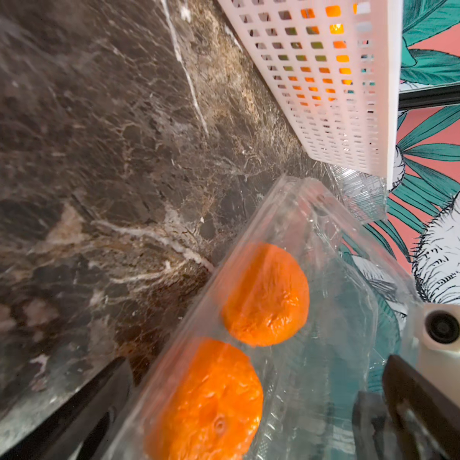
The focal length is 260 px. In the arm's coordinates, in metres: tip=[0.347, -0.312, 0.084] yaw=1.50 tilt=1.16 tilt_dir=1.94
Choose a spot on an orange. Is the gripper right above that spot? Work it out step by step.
Orange: pixel (206, 427)
Going straight down, the gripper lands at: (131, 331)
Offset right in the image: about 0.007 m
Offset up in the image: about -0.036 m
Image right, in the arm's axes = (cos(yaw), sin(yaw)) = (cos(1.50), sin(1.50)) = (0.071, 0.997)
Image up, in the arm's axes = (-sin(yaw), cos(yaw)) = (-0.997, 0.071)
Move = offset right * image right + offset up * image up = 0.007 * (0.071, 0.997) + (-0.036) * (-0.997, 0.071) = (0.036, 0.004) m
New position = tip + move = (0.347, -0.312) + (0.036, 0.004) = (0.383, -0.308) m
Distance to move = sqrt(0.036^2 + 0.004^2) = 0.036 m
Lined up (within 0.02 m)? 0.036 >= 0.02, so no
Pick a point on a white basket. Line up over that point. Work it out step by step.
White basket: pixel (301, 37)
Going straight down, the gripper lands at: (131, 331)
Offset right in the image: about 0.077 m
Offset up in the image: about 0.152 m
Image right, in the arm's axes = (cos(yaw), sin(yaw)) = (cos(1.50), sin(1.50)) = (0.071, 0.997)
Image up, in the arm's axes = (-sin(yaw), cos(yaw)) = (-0.997, 0.071)
Move = offset right * image right + offset up * image up = 0.077 * (0.071, 0.997) + 0.152 * (-0.997, 0.071) = (-0.146, 0.088) m
New position = tip + move = (0.347, -0.312) + (-0.146, 0.088) = (0.201, -0.224) m
Distance to move = sqrt((-0.146)^2 + 0.088^2) = 0.170 m
Lined up before moving (within 0.02 m)? 0.170 >= 0.02, so no
